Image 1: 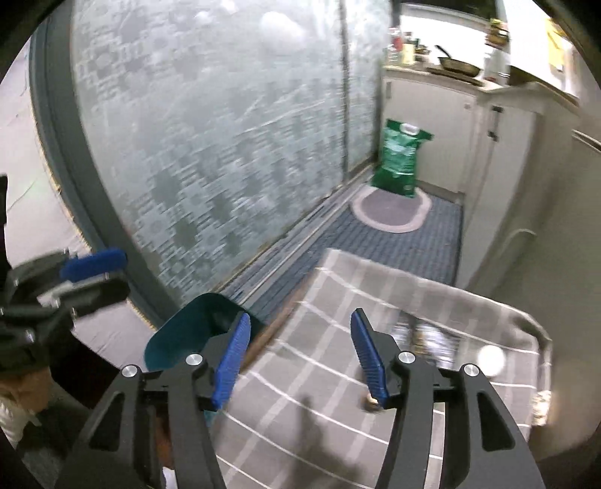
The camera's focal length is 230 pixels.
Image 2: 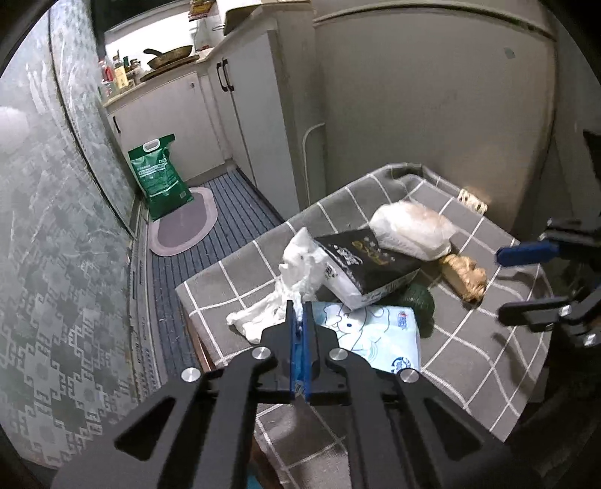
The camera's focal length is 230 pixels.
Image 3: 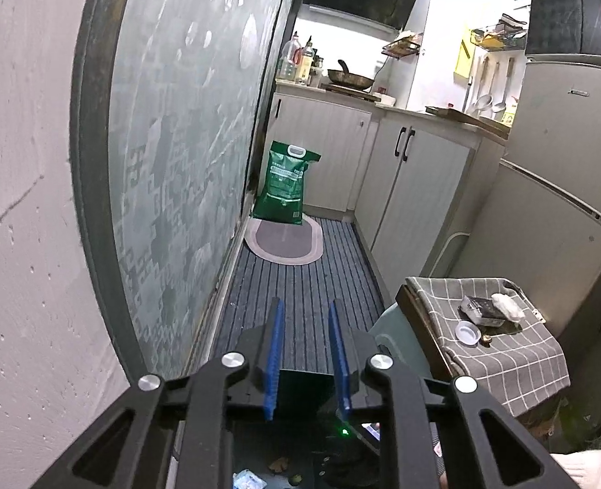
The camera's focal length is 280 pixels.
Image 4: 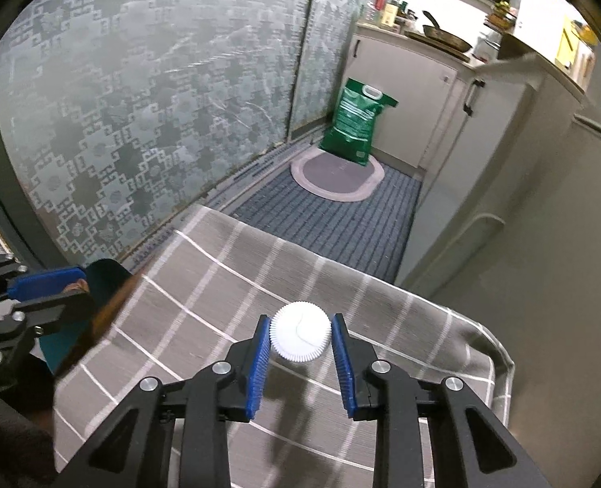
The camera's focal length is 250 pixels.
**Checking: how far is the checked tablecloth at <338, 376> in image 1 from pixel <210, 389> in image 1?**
From the checked tablecloth at <338, 376> in image 1 to pixel <210, 389> in image 1 it is 0.135 m.

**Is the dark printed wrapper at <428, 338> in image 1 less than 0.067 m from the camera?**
nope

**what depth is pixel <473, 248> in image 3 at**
Pixel <473, 248> in image 3 has a depth from the camera of 0.667 m.

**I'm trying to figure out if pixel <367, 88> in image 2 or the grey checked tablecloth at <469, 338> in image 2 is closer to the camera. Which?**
Measured from the camera, the closer of pixel <367, 88> in image 2 and the grey checked tablecloth at <469, 338> in image 2 is the grey checked tablecloth at <469, 338> in image 2.

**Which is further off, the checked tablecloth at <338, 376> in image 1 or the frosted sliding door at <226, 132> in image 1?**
Between the checked tablecloth at <338, 376> in image 1 and the frosted sliding door at <226, 132> in image 1, the greater distance from the camera belongs to the frosted sliding door.

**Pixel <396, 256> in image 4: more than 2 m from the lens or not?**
nope

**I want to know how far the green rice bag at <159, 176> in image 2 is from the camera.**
The photo places the green rice bag at <159, 176> in image 2 at a depth of 1.017 m.

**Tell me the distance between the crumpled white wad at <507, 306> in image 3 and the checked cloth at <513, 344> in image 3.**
The 3D distance between the crumpled white wad at <507, 306> in image 3 and the checked cloth at <513, 344> in image 3 comes to 0.067 m.

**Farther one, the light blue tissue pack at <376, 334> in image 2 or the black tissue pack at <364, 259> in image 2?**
Between the light blue tissue pack at <376, 334> in image 2 and the black tissue pack at <364, 259> in image 2, the one lying at greater depth is the black tissue pack.

